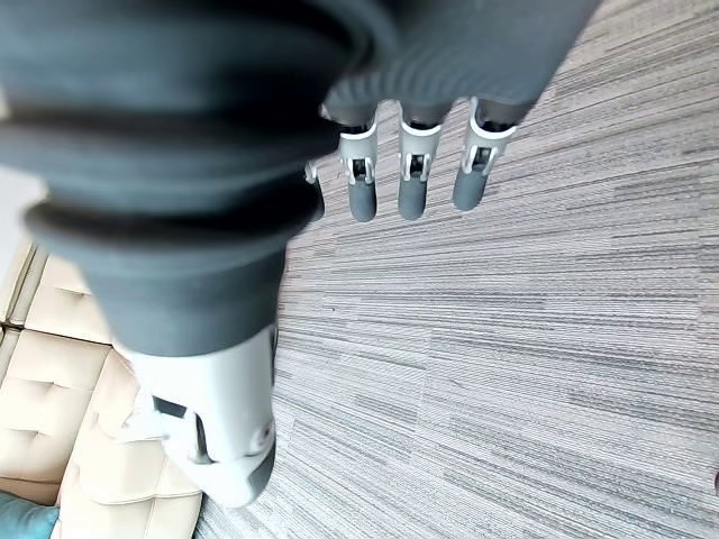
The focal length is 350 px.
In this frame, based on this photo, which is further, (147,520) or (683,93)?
(147,520)

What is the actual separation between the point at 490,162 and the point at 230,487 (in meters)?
0.155

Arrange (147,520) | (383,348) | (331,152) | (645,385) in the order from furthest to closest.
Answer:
(147,520) → (383,348) → (645,385) → (331,152)

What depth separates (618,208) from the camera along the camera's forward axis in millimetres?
590

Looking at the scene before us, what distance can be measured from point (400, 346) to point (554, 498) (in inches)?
15.52

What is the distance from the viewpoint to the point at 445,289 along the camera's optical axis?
2.611 feet

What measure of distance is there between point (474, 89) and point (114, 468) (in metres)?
1.406

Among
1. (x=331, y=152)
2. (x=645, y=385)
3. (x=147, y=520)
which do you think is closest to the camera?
(x=331, y=152)

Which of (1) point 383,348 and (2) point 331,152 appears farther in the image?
(1) point 383,348

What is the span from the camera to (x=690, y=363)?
0.485 meters

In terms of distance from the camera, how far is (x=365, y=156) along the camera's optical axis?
12.9cm

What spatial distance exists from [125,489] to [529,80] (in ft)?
4.766

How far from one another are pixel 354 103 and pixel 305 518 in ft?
3.406

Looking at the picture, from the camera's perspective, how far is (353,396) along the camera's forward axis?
899 millimetres

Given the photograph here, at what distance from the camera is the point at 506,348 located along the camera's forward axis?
26.27 inches

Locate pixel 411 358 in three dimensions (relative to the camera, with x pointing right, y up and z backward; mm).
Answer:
(155, -165, -811)

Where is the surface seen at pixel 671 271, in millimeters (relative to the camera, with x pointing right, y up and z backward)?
(484, 23, -524)

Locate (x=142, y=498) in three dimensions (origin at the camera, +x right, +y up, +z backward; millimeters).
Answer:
(-661, -690, -1156)

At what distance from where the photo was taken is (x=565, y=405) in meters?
0.577

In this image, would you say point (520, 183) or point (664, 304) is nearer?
point (664, 304)

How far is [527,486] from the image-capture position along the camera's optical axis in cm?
58.5

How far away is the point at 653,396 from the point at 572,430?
121 millimetres

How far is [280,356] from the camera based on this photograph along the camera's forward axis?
1.162m
